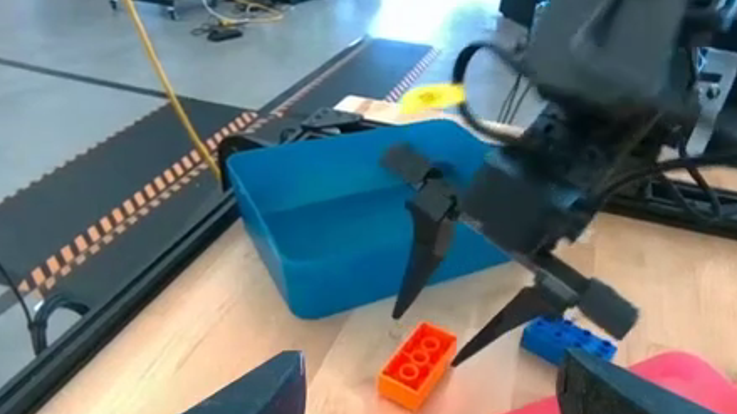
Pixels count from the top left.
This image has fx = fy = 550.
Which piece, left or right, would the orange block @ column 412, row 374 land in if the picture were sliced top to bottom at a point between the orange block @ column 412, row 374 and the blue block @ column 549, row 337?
left
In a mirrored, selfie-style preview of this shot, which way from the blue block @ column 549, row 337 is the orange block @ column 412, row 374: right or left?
right
